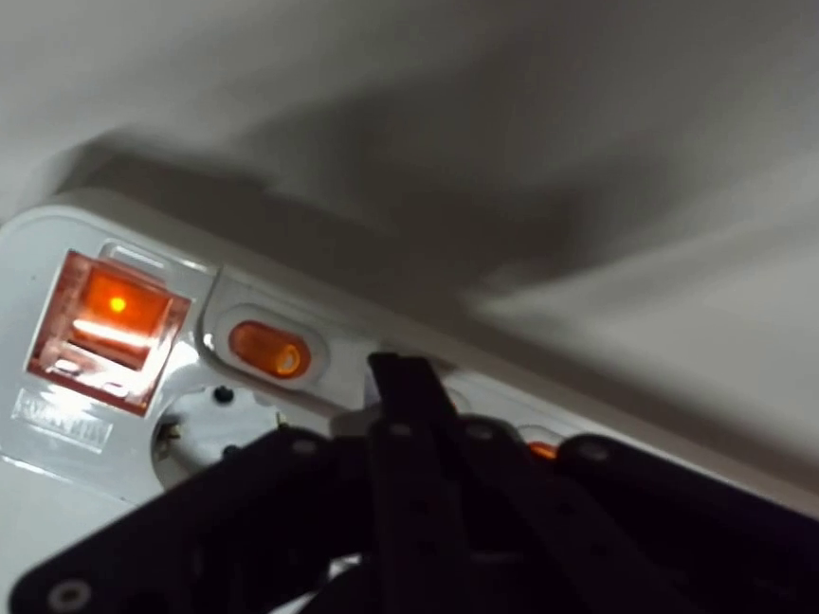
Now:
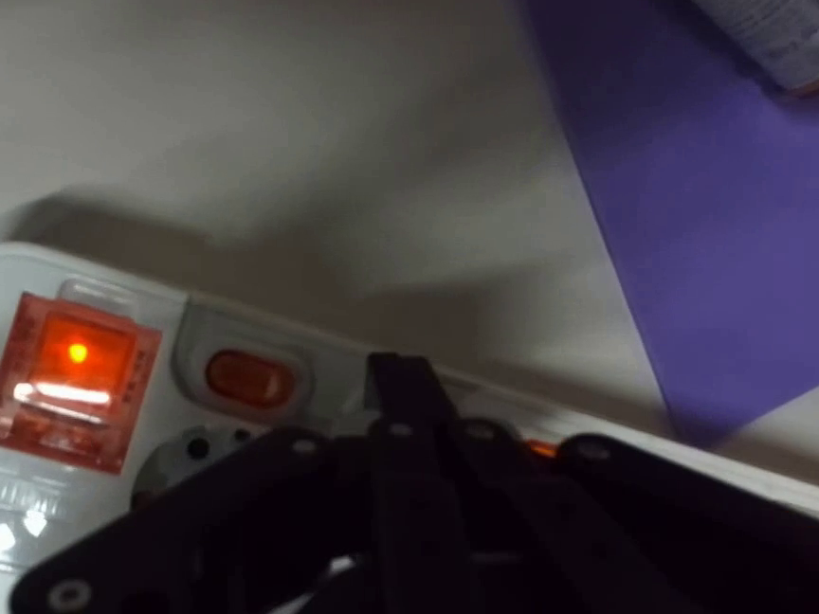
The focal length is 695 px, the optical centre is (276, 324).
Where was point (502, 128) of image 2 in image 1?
[764, 26]
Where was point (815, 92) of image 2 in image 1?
out of view
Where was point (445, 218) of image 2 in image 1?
[678, 132]
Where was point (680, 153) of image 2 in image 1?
out of view
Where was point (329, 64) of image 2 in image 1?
out of view
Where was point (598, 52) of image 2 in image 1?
out of view
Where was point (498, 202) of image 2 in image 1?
[743, 113]
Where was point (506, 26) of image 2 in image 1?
out of view
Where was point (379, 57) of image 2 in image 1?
out of view
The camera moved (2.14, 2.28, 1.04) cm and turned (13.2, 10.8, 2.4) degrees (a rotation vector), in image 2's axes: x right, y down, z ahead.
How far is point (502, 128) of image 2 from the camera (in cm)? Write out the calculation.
In image 1: (764, 26)
Lens distortion: small
With the camera's turn undone = (764, 26) rotated by (-13.2, -10.8, -2.4) degrees = (558, 207)
Shift in y = 207 − 128 = 79 px
Pixels from centre = 207 − 324 = -117 px
Depth = (focal length × move down − pixels from centre × move ahead) ÷ shift = (695 × 2.28 − (-117) × 1.04) ÷ 79 = (1584.6 − (-121.68)) ÷ 79 = 1706.28 ÷ 79 = 21.6 cm
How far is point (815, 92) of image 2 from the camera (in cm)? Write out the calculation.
In image 1: out of view, so can't triangulate
Depth by eye ≈ 22.6 cm
